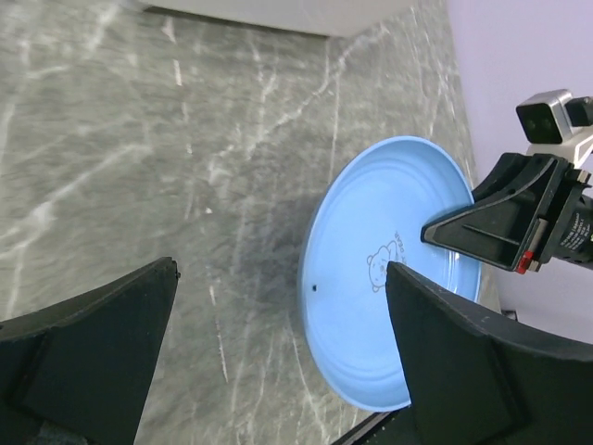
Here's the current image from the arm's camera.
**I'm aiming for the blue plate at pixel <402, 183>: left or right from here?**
right

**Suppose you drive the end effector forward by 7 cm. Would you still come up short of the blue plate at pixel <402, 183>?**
yes

